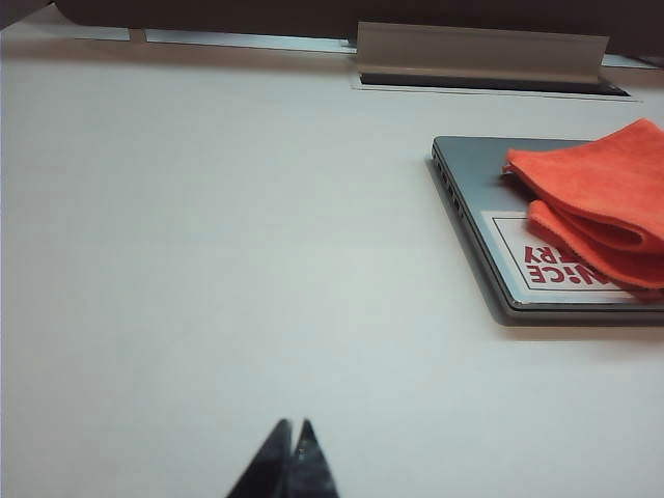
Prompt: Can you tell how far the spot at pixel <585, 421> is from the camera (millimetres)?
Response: That's 240 millimetres.

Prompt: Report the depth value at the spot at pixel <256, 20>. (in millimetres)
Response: It's roughly 702 millimetres from the lens.

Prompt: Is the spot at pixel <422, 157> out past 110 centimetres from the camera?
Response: No.

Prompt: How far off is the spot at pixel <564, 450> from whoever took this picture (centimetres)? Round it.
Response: 23 centimetres from the camera.

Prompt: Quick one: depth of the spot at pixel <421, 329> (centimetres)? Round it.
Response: The depth is 28 centimetres.

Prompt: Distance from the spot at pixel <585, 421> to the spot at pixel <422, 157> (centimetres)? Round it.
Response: About 29 centimetres apart.

